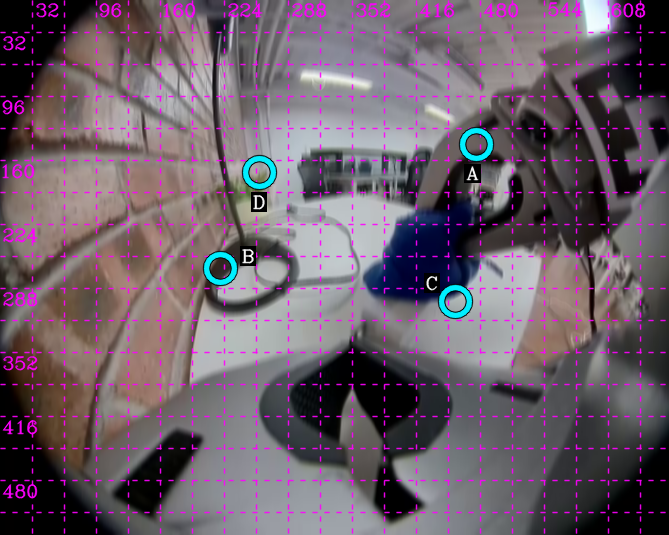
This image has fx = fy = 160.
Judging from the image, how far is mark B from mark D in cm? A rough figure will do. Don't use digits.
Thirty-nine centimetres

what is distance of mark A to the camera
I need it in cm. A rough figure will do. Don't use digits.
Six centimetres

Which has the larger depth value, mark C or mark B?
Mark B

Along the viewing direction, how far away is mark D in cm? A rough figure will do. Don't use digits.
Forty-six centimetres

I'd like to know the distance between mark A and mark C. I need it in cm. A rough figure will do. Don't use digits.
Sixteen centimetres

